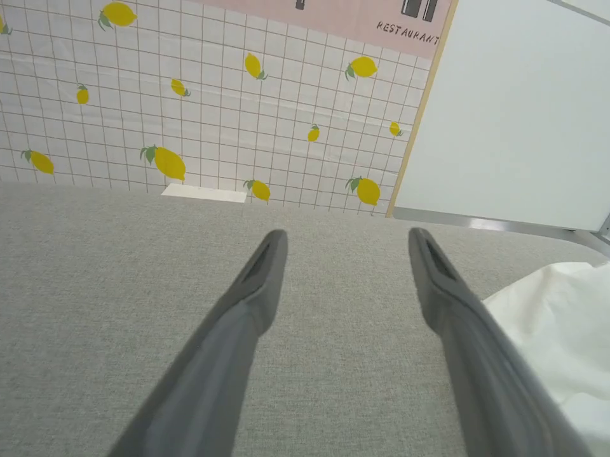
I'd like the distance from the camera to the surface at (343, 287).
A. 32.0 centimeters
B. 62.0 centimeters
A. 32.0 centimeters
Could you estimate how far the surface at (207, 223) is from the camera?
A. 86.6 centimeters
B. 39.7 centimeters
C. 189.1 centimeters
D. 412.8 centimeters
B. 39.7 centimeters
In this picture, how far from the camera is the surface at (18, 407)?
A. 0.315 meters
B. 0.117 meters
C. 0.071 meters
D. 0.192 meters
D. 0.192 meters
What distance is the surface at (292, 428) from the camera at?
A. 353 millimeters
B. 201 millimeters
B. 201 millimeters
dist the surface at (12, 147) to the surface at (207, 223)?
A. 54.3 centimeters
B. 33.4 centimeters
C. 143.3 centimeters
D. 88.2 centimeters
D. 88.2 centimeters
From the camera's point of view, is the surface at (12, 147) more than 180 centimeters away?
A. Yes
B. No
B. No
